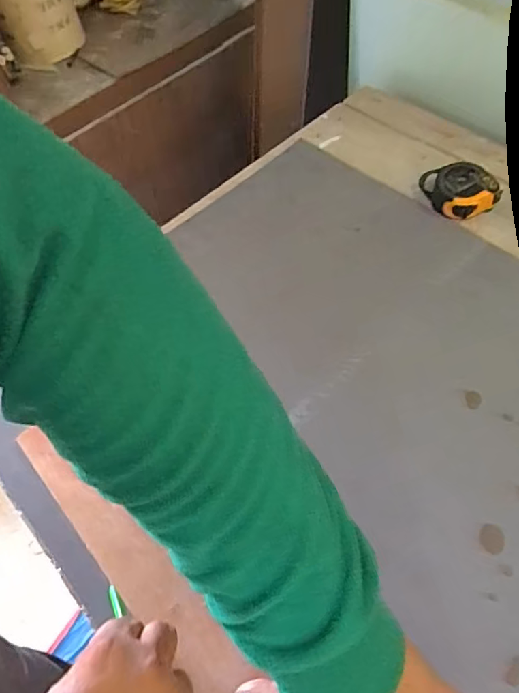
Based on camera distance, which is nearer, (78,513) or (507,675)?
(507,675)

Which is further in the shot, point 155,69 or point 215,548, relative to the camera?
point 155,69

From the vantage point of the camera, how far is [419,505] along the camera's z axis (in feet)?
1.416

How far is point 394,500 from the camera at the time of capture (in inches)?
17.23

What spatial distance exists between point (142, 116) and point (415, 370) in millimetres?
581

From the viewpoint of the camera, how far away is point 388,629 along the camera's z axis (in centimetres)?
25.2

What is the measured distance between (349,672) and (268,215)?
0.479 metres

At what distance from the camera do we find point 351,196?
62.0cm

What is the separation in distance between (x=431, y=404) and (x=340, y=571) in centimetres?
28.4

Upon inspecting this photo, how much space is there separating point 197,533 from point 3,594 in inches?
46.92

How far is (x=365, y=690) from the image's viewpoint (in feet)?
0.806

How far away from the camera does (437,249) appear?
56.8cm

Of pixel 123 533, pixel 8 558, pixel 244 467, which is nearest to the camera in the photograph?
pixel 244 467

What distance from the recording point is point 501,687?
1.175 ft

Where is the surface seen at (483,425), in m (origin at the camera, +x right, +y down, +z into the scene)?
(0.196, 0.069, 0.463)

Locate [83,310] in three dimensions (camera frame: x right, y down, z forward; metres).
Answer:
(-0.053, -0.011, 0.161)

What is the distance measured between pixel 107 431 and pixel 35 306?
5.0cm

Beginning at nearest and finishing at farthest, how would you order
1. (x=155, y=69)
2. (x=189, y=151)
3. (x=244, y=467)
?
(x=244, y=467), (x=155, y=69), (x=189, y=151)

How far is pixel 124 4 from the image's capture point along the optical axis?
86.5cm

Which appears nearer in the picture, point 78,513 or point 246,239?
point 78,513

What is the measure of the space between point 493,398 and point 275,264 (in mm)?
253

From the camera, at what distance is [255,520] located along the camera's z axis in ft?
0.676

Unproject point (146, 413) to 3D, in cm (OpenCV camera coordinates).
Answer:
(-3.8, 2.3, 18.1)
